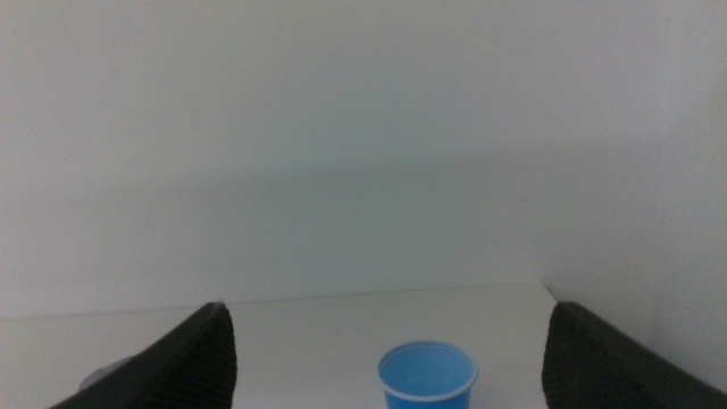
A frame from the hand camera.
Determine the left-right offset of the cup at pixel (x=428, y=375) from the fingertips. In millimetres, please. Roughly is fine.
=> Estimate: 44mm to the right.
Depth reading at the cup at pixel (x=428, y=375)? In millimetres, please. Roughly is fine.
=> Roughly 388mm.
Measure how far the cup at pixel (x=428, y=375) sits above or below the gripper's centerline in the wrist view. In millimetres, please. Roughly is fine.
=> Approximately 182mm down.
